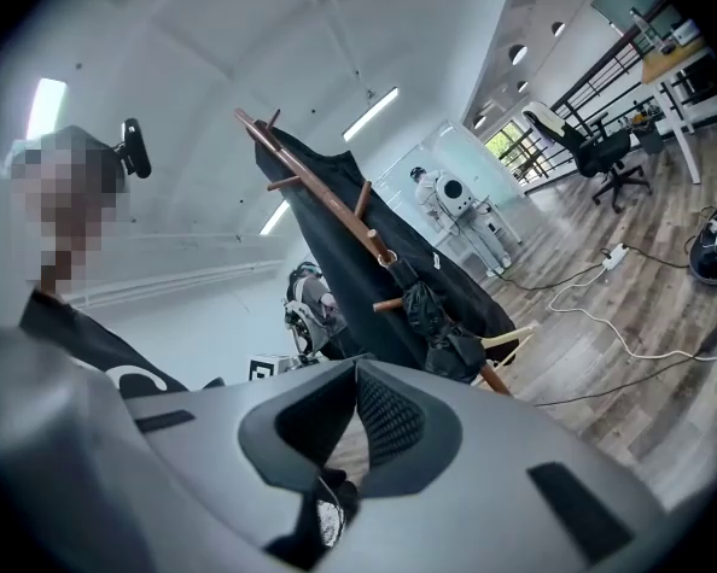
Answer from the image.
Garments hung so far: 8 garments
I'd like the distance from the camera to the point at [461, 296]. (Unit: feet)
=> 1.3
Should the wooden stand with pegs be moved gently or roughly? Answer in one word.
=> Gently
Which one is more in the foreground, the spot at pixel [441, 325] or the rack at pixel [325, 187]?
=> spot at pixel [441, 325]
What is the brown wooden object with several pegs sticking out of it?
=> A coat rack
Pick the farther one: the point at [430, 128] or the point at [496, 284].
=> point at [430, 128]
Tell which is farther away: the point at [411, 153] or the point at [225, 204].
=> point at [411, 153]
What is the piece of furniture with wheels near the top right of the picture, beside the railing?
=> An office chair
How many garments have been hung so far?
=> So far, 8 garments have been hung.
